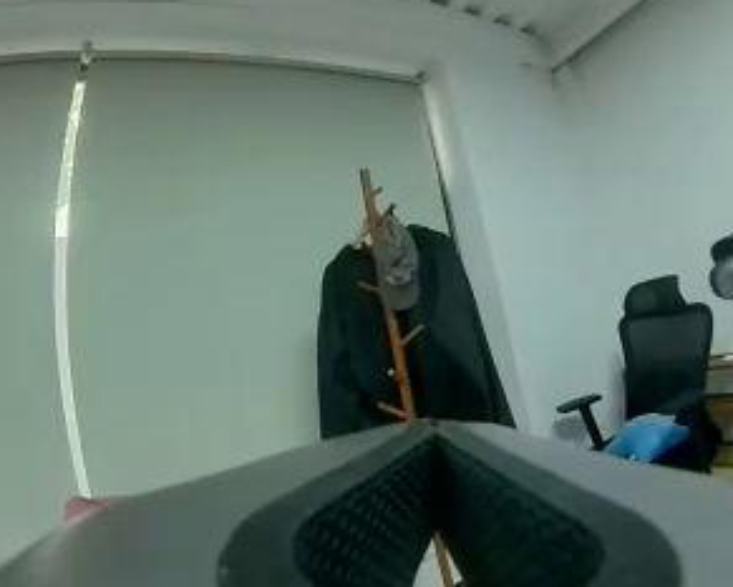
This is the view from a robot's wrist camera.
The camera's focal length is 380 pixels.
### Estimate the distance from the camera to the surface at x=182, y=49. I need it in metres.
It's about 1.54 metres away.

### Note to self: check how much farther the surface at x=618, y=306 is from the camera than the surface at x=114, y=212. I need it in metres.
Depth difference is 0.61 metres.

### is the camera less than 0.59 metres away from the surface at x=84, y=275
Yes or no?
No.

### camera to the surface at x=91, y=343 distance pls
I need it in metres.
Approximately 1.33 metres.

